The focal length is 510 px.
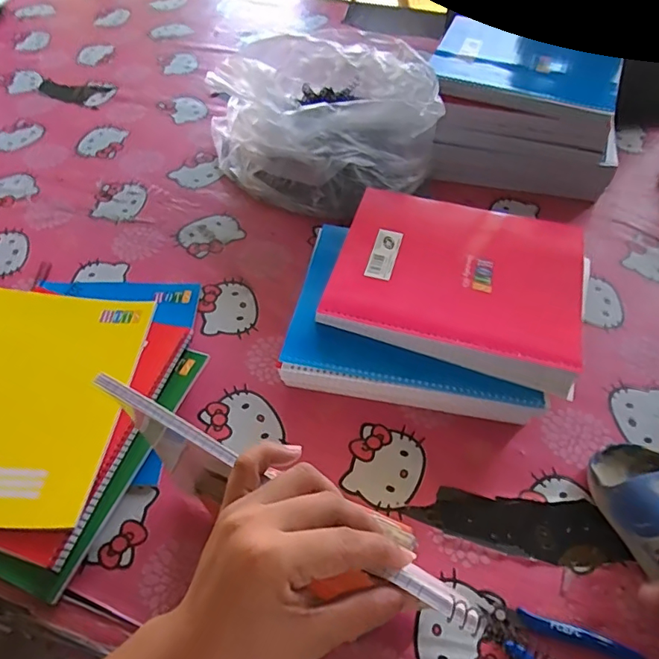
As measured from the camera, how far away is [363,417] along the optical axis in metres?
0.526

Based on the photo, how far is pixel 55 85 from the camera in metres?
0.906

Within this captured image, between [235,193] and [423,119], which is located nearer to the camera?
[423,119]

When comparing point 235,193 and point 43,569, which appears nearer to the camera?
point 43,569

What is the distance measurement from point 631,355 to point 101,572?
58.2cm

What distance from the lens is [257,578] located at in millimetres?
216

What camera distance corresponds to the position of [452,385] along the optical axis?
1.618ft

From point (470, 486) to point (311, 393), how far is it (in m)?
0.183

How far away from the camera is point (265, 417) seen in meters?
0.529

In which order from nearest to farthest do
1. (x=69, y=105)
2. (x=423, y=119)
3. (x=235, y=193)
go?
(x=423, y=119) < (x=235, y=193) < (x=69, y=105)

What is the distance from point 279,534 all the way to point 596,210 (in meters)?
0.675

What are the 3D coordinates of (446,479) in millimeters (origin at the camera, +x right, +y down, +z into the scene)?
(111, 143, 487)

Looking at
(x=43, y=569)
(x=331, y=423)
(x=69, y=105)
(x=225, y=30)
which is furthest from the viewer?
(x=225, y=30)

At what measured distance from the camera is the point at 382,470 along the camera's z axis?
1.621 feet

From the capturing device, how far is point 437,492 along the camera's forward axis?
1.574 feet

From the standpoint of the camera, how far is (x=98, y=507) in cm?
45.0

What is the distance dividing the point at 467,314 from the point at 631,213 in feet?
1.239

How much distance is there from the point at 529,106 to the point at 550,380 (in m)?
0.396

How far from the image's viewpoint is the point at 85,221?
705 millimetres

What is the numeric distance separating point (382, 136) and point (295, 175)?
0.416 feet

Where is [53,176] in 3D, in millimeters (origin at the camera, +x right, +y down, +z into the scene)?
(-410, -227, 758)

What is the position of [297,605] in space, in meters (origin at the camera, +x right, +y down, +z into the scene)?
(-0.014, 0.122, 0.225)

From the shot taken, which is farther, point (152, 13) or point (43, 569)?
point (152, 13)
